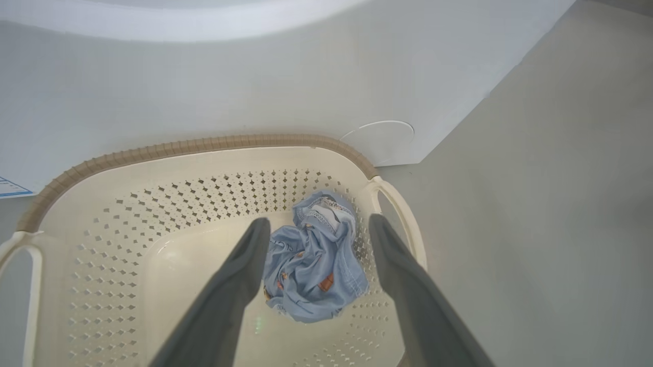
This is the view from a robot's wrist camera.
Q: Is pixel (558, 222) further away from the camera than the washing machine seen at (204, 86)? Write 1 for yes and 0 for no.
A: 1
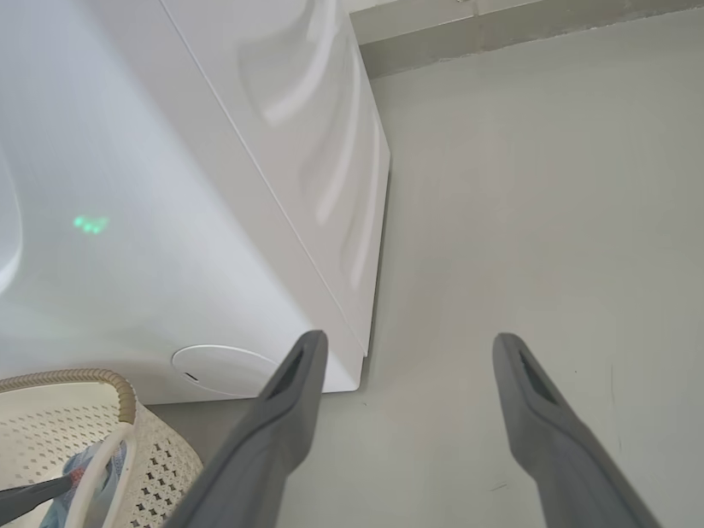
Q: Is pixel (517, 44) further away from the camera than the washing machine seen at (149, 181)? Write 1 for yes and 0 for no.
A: 1
